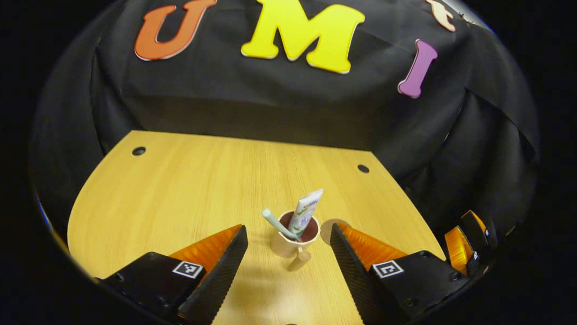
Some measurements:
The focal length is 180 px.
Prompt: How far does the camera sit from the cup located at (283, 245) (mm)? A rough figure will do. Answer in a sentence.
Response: The cup located at (283, 245) lies at roughly 260 mm from the camera.

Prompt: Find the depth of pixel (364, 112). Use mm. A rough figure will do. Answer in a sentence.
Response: In this image, the depth of pixel (364, 112) is roughly 590 mm.

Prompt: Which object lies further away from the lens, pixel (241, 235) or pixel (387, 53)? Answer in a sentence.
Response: Comparing pixel (387, 53) and pixel (241, 235), the more distant object is pixel (387, 53).

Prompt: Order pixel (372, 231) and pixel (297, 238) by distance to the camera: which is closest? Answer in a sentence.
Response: Comparing pixel (372, 231) and pixel (297, 238), the smaller distance from the camera belongs to pixel (297, 238).

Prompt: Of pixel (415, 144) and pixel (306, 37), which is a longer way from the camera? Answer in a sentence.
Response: Of pixel (415, 144) and pixel (306, 37), the camera is farther from pixel (415, 144).

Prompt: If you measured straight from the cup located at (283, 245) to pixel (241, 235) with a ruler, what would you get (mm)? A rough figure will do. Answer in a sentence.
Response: The real-world distance between the cup located at (283, 245) and pixel (241, 235) is approximately 158 mm.

